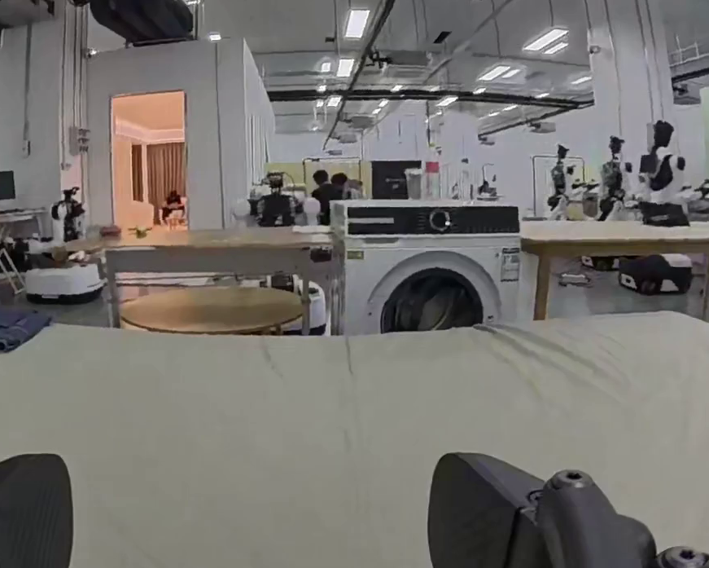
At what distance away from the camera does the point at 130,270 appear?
1.520 m

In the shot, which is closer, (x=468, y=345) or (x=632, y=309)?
(x=468, y=345)

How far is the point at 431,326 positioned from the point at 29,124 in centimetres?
588.2

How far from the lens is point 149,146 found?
643.4cm

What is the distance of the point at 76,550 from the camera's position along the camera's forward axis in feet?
1.039

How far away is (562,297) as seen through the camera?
13.025ft

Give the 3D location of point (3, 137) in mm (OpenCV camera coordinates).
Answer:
(-4424, -1874, 4533)

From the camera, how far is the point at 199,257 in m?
1.480

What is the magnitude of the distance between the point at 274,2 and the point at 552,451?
9.498 metres

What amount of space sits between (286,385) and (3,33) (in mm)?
6786

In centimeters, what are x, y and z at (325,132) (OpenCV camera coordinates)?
(-47.4, -276.1, 819.6)

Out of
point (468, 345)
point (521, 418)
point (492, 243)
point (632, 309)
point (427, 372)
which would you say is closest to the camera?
point (521, 418)

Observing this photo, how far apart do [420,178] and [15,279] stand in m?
3.818

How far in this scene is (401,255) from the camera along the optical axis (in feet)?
4.701

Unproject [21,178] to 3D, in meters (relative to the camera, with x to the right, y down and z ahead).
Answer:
(-4.263, -1.343, 4.810)

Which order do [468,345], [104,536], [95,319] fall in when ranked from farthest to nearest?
[95,319] → [468,345] → [104,536]

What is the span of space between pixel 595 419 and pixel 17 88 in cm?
676.6

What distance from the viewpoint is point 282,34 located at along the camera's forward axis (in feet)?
26.691

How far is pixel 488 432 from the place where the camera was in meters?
0.599

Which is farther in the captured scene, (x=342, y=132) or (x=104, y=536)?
(x=342, y=132)

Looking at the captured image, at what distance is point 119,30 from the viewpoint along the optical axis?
4758 mm

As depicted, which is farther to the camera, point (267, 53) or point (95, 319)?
point (267, 53)

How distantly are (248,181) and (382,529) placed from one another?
6229mm
